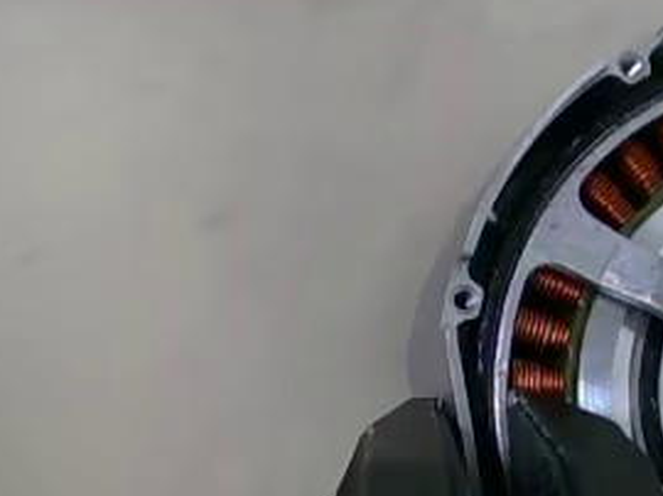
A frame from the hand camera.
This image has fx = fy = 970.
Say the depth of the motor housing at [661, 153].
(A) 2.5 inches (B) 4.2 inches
(B) 4.2 inches
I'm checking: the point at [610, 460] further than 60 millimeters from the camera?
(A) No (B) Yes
(B) Yes
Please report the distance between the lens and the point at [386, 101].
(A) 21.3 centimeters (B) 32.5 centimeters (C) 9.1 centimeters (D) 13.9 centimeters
(D) 13.9 centimeters
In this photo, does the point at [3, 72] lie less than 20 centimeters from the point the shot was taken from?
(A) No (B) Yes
(B) Yes
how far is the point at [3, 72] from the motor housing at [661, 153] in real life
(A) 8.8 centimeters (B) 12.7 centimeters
(A) 8.8 centimeters
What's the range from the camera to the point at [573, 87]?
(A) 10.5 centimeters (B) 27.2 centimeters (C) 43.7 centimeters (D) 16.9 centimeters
(A) 10.5 centimeters
